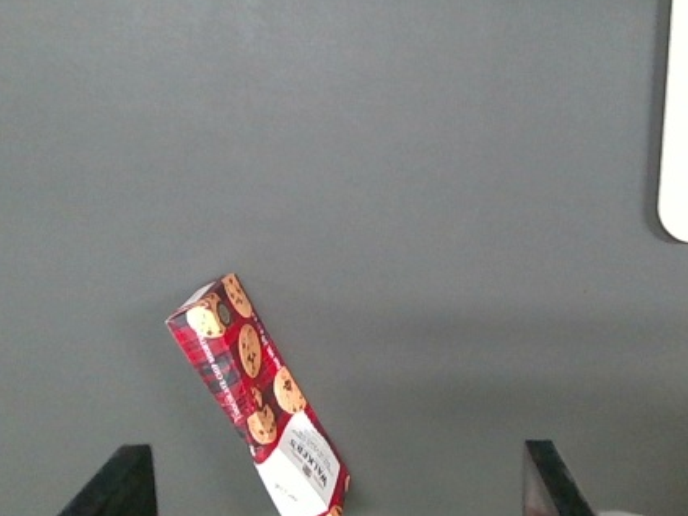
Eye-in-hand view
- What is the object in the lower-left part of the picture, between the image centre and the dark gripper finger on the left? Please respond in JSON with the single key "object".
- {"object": "cookie box"}
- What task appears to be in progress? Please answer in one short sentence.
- The gripper appears to be approaching an item on the grey surface, possibly to pick it up.
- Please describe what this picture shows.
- The picture shows a red and white box decorated with chocolate chip cookies and a plaid pattern lying on a plain grey surface, with two dark gripper fingers at the bottom and part of a white object at the right edge.
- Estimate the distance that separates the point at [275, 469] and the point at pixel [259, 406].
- Around 5.6 cm.
